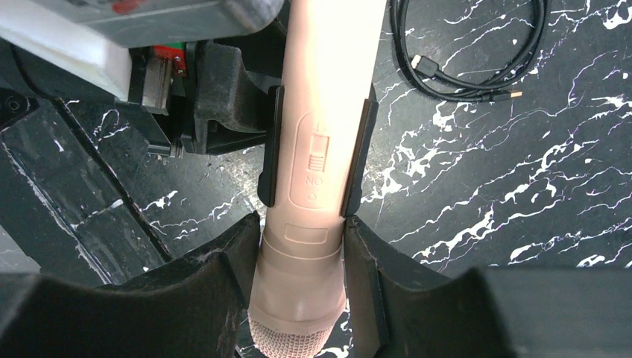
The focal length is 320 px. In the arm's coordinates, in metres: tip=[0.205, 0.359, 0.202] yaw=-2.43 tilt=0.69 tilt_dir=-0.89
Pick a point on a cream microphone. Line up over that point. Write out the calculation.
Cream microphone: pixel (299, 297)
Going straight down, the gripper lands at: (299, 220)
Error right in the image ≈ 0.000 m
Error up in the image ≈ -0.026 m
Image right, in the arm's axes = (cos(yaw), sin(yaw)) = (cos(-2.43), sin(-2.43)) = (-0.757, -0.653)
Image up, in the arm's axes = (-sin(yaw), cos(yaw)) = (0.653, -0.757)
Move = error right × image right + error up × image up = 0.000 × (-0.757, -0.653) + (-0.026) × (0.653, -0.757) = (-0.017, 0.020) m
Goal = tip + move = (0.205, 0.359) + (-0.017, 0.020) = (0.188, 0.379) m
Length of the move = √((-0.017)² + 0.020²) = 0.026 m
Lined up already (within 0.02 m)? 0.026 ≥ 0.02, so no
